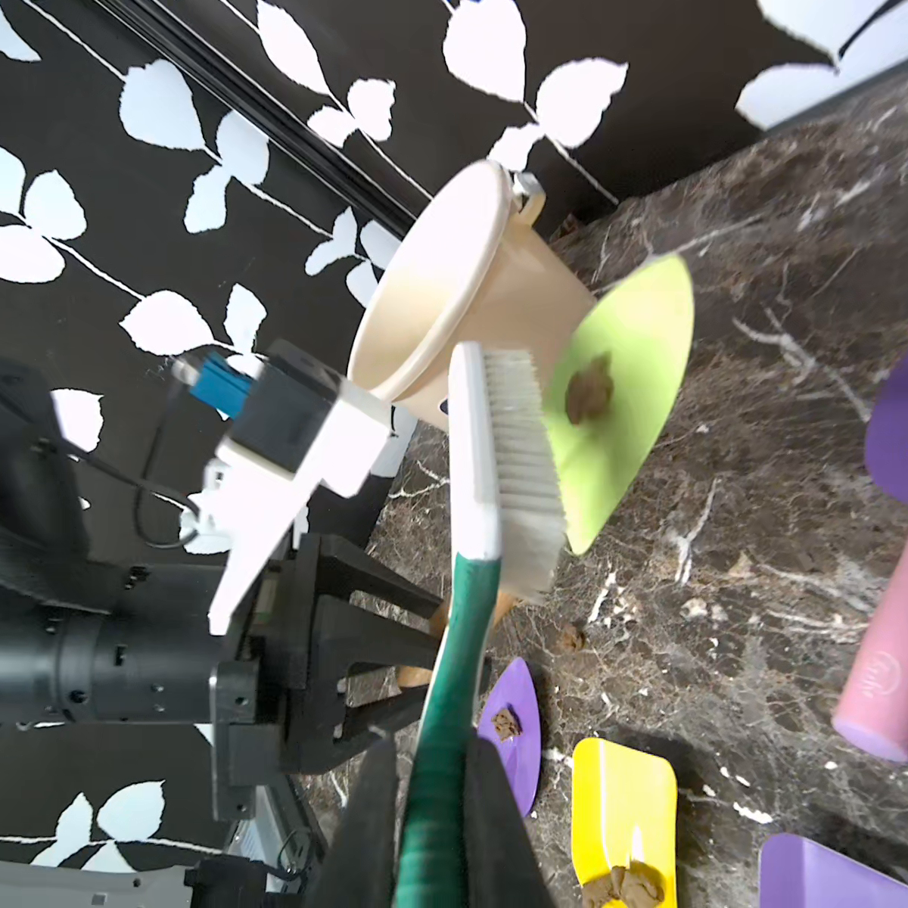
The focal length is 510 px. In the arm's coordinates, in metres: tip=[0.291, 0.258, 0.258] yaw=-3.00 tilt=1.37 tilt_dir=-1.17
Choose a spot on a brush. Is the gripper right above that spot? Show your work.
Brush: at (506, 515)
Where the gripper would land: (429, 756)
Offset right in the image ≈ 0.020 m
Offset up in the image ≈ 0.045 m
Image right, in the arm's axes = (cos(yaw), sin(yaw)) = (cos(-3.00), sin(-3.00)) = (-0.990, -0.141)
Image up, in the arm's axes = (-sin(yaw), cos(yaw)) = (0.141, -0.990)
Move = offset right × image right + offset up × image up = 0.020 × (-0.990, -0.141) + 0.045 × (0.141, -0.990) = (-0.013, -0.047) m
New position = tip + move = (0.291, 0.258) + (-0.013, -0.047) = (0.278, 0.211) m
Length of the move = √((-0.013)² + (-0.047)²) = 0.049 m
Lined up (within 0.02 m)? 0.049 ≥ 0.02, so no
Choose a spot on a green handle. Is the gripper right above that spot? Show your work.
Green handle: at (430, 862)
Where the gripper would land: (429, 756)
Offset right in the image ≈ 0.015 m
Offset up in the image ≈ -0.018 m
Image right, in the arm's axes = (cos(yaw), sin(yaw)) = (cos(-3.00), sin(-3.00)) = (-0.990, -0.141)
Image up, in the arm's axes = (-sin(yaw), cos(yaw)) = (0.141, -0.990)
Move = offset right × image right + offset up × image up = 0.015 × (-0.990, -0.141) + (-0.018) × (0.141, -0.990) = (-0.017, 0.016) m
New position = tip + move = (0.291, 0.258) + (-0.017, 0.016) = (0.274, 0.274) m
Length of the move = √((-0.017)² + 0.016²) = 0.023 m
Lined up (within 0.02 m)? 0.023 ≥ 0.02, so no
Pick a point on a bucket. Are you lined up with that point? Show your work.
Bucket: at (476, 281)
Where the gripper would land: (429, 756)
Offset right in the image ≈ -0.030 m, after correcting for the viewing angle (in raw pixels, the point is right of the landing spot)
Offset up in the image ≈ 0.296 m
Image right, in the arm's axes = (cos(yaw), sin(yaw)) = (cos(-3.00), sin(-3.00)) = (-0.990, -0.141)
Image up, in the arm's axes = (-sin(yaw), cos(yaw)) = (0.141, -0.990)
Move = offset right × image right + offset up × image up = -0.030 × (-0.990, -0.141) + 0.296 × (0.141, -0.990) = (0.071, -0.289) m
New position = tip + move = (0.291, 0.258) + (0.071, -0.289) = (0.362, -0.031) m
Length of the move = √(0.071² + (-0.289)²) = 0.298 m
Lined up (within 0.02 m)? 0.298 ≥ 0.02, so no
